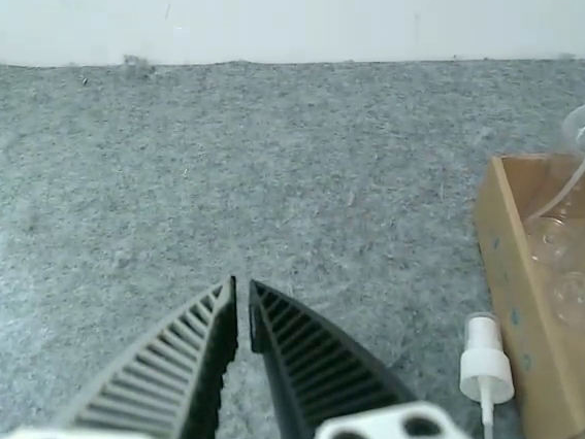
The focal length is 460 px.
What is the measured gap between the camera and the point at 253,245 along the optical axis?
1.074 feet

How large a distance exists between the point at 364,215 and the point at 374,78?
0.190 metres

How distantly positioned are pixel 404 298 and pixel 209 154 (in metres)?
0.204

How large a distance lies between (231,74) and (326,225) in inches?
8.96

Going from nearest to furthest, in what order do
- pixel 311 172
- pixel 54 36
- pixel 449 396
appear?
pixel 449 396 → pixel 311 172 → pixel 54 36

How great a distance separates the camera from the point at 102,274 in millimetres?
319

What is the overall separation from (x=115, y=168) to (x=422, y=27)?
0.345m

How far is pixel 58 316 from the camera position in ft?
0.980

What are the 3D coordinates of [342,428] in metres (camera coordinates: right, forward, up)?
(0.008, 0.075, -0.033)

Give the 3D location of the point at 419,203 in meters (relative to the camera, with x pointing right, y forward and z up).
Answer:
(0.095, 0.348, 0.012)

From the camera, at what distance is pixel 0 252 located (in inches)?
13.17

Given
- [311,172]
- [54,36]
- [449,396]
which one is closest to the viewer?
[449,396]

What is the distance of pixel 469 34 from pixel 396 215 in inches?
10.78

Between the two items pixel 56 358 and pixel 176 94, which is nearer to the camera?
pixel 56 358

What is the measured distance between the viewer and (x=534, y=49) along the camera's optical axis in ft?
1.642

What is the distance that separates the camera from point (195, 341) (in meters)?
0.100

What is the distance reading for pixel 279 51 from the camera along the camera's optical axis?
0.517 m

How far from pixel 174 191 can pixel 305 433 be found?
0.307m

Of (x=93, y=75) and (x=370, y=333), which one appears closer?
(x=370, y=333)

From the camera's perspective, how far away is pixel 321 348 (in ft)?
0.331

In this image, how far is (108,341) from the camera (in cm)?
28.8

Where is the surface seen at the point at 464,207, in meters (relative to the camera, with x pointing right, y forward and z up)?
(0.126, 0.343, 0.009)
